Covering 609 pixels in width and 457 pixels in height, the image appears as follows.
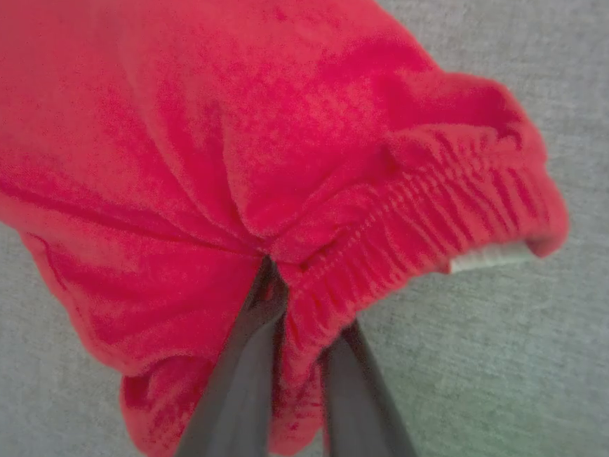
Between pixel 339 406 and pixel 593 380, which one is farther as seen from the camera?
pixel 593 380

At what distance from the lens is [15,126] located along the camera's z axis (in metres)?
0.119

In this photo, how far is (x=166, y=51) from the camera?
10.0 centimetres

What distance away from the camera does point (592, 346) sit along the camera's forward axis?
86mm

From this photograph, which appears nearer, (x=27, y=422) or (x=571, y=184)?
(x=571, y=184)

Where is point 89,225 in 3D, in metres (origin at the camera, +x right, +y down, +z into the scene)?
(-0.070, -0.001, 0.109)

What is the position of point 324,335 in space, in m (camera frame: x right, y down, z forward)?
(0.004, 0.023, 0.074)

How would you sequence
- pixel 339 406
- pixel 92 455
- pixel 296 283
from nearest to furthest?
pixel 339 406, pixel 296 283, pixel 92 455

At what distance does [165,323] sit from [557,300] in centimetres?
10.4

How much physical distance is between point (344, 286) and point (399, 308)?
1.00 inches

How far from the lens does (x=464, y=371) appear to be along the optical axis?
0.304 feet

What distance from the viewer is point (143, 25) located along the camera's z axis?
10.1 centimetres

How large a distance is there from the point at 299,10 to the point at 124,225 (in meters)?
0.083

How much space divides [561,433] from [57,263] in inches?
6.05

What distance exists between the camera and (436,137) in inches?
3.11

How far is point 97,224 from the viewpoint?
0.108 metres

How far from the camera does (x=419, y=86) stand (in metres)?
0.088

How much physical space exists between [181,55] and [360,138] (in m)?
0.058

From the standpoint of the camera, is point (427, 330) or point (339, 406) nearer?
point (339, 406)

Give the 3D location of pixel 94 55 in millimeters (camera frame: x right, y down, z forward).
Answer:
(-72, -59, 113)

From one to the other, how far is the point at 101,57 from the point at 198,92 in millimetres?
45

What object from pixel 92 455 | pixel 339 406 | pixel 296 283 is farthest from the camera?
pixel 92 455

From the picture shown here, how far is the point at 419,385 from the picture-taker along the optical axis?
0.312ft
